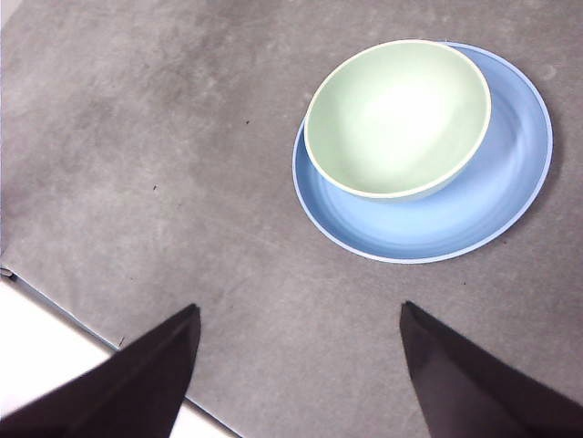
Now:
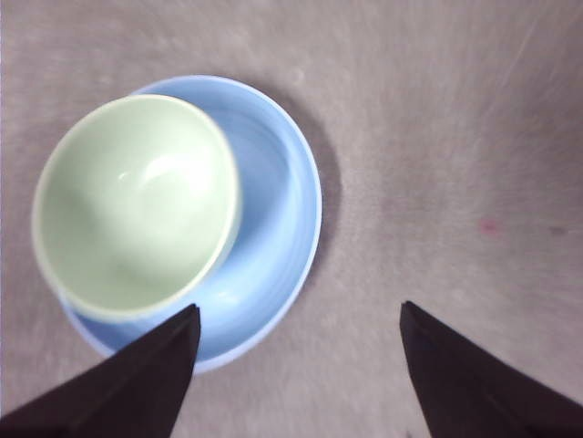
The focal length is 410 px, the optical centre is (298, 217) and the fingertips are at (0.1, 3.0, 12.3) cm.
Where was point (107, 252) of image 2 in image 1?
[339, 157]
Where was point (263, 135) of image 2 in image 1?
[500, 108]
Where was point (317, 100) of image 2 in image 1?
[561, 96]
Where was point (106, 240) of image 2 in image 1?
[340, 148]
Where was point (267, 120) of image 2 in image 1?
[511, 96]
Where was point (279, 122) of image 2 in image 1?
[524, 100]
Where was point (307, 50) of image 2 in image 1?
[566, 54]
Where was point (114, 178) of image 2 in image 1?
[360, 104]
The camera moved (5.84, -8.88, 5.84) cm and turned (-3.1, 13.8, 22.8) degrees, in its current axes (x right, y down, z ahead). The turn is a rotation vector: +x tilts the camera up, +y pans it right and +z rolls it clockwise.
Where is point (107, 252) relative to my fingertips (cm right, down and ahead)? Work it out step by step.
Same point in image 1: (339, 157)
Lens distortion: small
With the camera's turn undone = (339, 157) rotated by (3.1, -13.8, -22.8) degrees = (211, 142)
Shift in y = 142 - 252 = -110 px
Pixels from centre = 142 - 217 = -75 px
Depth = (focal length · move down - pixels from centre · move ahead) / shift = (410 · (-8.88) - (-75) · 5.84) / (-110) = (-3640.8 - (-438)) / (-110) = -3202.8 / (-110) = 29.1 cm
Right of the camera = (x - centre x) · depth / focal length = (107 - 298) · 29.1 / 410 = -13.6 cm
Down from the camera = (y - centre y) · depth / focal length = (252 - 217) · 29.1 / 410 = 2.5 cm
Offset = (right, down, depth) - fingertips = (-13.6, 2.5, 29.1) - (0.1, 3.0, 12.3) = (-13.7, -0.5, 16.8) cm
Is that point where the fingertips would close? no
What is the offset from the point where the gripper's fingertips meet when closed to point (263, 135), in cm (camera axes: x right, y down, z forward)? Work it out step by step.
Same point in image 1: (500, 108)
Lens distortion: small
With the camera's turn undone = (500, 108) rotated by (3.1, -13.8, -22.8) degrees = (336, 45)
Shift in y = 45 - 135 = -90 px
Pixels from centre = 45 - 217 = -172 px
Depth = (focal length · move down - pixels from centre · move ahead) / shift = (410 · (-8.88) - (-172) · 5.84) / (-90) = (-3640.8 - (-1004.48)) / (-90) = -2636.32 / (-90) = 29.3 cm
Right of the camera = (x - centre x) · depth / focal length = (263 - 298) · 29.3 / 410 = -2.5 cm
Down from the camera = (y - centre y) · depth / focal length = (135 - 217) · 29.3 / 410 = -5.9 cm
Offset = (right, down, depth) - fingertips = (-2.5, -5.9, 29.3) - (0.1, 3.0, 12.3) = (-2.6, -8.9, 17.0) cm
Is that point where the fingertips would close? no
